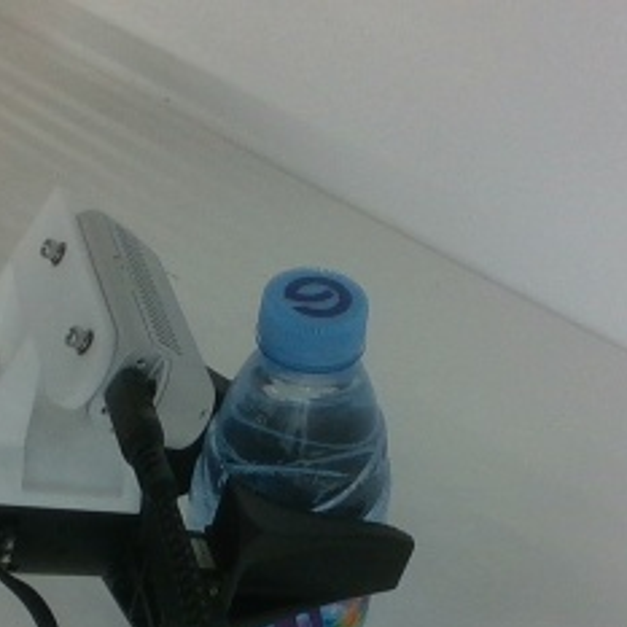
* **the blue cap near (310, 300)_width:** 28 mm
